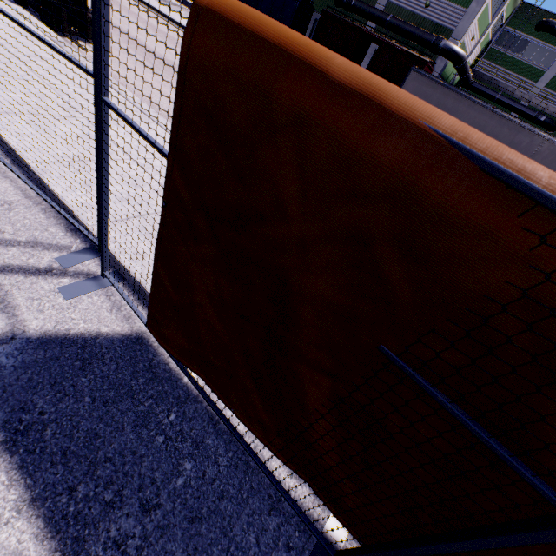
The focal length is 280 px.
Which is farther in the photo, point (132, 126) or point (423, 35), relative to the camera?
point (423, 35)

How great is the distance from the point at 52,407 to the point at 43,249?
61.6 inches

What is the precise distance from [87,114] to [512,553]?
653 cm

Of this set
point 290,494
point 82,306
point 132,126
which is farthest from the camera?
point 82,306

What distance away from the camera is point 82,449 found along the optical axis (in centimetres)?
176

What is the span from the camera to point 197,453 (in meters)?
1.98

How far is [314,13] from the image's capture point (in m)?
30.3

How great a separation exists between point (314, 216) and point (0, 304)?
8.53 ft

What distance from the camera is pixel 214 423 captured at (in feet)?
7.07

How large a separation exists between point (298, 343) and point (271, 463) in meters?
1.37

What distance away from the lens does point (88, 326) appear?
90.8 inches

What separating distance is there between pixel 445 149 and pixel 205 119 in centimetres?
87

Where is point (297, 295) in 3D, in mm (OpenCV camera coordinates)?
(85, 77, 1205)

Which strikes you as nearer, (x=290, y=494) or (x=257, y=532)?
(x=257, y=532)

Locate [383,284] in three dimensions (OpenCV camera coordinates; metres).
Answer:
(0.37, 0.02, 0.97)

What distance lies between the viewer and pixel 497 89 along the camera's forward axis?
117ft

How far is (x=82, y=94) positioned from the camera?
16.5ft

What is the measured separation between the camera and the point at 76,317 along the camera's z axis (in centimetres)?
232

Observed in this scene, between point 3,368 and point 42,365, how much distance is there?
202 millimetres

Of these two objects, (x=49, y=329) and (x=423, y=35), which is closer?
(x=49, y=329)

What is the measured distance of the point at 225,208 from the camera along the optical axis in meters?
1.23

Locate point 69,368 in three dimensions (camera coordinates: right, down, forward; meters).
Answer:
(-1.53, 0.67, 2.04)

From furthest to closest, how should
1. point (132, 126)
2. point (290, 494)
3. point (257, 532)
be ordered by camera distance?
1. point (290, 494)
2. point (257, 532)
3. point (132, 126)
